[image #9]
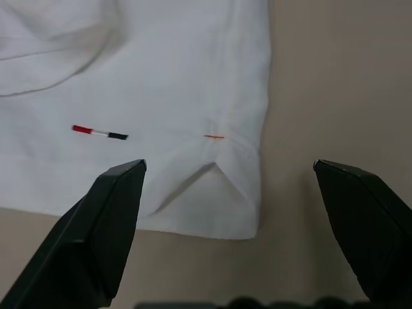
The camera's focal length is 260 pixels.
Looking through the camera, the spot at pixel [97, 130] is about 5.8 in away.
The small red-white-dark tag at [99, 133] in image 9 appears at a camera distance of 5.8 in.
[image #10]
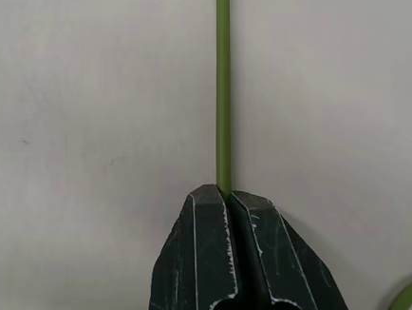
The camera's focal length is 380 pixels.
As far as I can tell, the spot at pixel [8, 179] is 4.0 in from the camera.
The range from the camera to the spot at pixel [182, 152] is 4.2 in.
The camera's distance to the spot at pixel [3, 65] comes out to 4.4 in.
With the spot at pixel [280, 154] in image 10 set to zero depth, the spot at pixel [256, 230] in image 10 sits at -1.5 in.
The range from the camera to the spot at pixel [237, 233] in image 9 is 4.2 in.
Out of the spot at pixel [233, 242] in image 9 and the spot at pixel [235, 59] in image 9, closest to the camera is the spot at pixel [233, 242] in image 9.
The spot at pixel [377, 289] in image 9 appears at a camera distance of 2.6 in.
